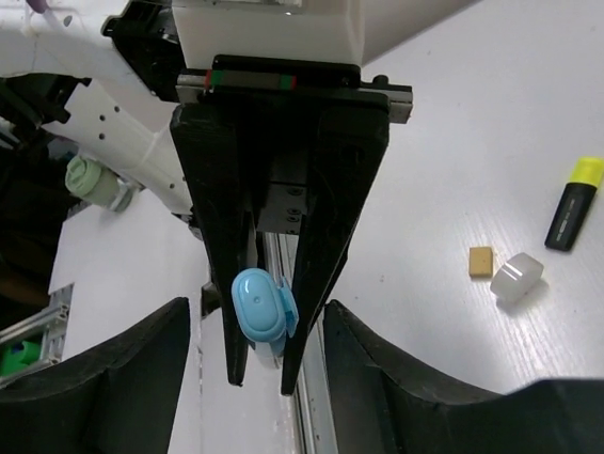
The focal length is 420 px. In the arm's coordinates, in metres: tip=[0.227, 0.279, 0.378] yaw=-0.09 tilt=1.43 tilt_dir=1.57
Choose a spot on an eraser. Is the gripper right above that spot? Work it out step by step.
Eraser: at (479, 255)
Going straight down, the gripper lands at: (295, 332)
Error right in the picture: about 0.069 m
Error up in the picture: about 0.175 m
Picture right, in the arm's axes = (cos(yaw), sin(yaw)) = (cos(-0.09), sin(-0.09)) = (0.996, -0.090)
Picture up, in the arm's axes = (-sin(yaw), cos(yaw)) = (0.090, 0.996)
Move = error right * picture right + error up * picture up = 0.069 * (0.996, -0.090) + 0.175 * (0.090, 0.996) = (0.084, 0.168) m
Target = tip + move = (0.227, 0.279) + (0.084, 0.168) = (0.311, 0.447) m
Distance to move = sqrt(0.084^2 + 0.168^2) = 0.188 m
Lined up (within 0.02 m)? 0.188 >= 0.02, so no
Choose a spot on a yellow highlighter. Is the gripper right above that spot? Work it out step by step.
Yellow highlighter: at (586, 178)
Going straight down, the gripper lands at: (295, 332)
Error right in the picture: about 0.186 m
Error up in the picture: about 0.228 m
Picture right, in the arm's axes = (cos(yaw), sin(yaw)) = (cos(-0.09), sin(-0.09)) = (0.996, -0.090)
Picture up, in the arm's axes = (-sin(yaw), cos(yaw)) = (0.090, 0.996)
Move = error right * picture right + error up * picture up = 0.186 * (0.996, -0.090) + 0.228 * (0.090, 0.996) = (0.206, 0.210) m
Target = tip + move = (0.227, 0.279) + (0.206, 0.210) = (0.433, 0.489) m
Distance to move = sqrt(0.206^2 + 0.210^2) = 0.294 m
Lined up (within 0.02 m)? 0.294 >= 0.02, so no
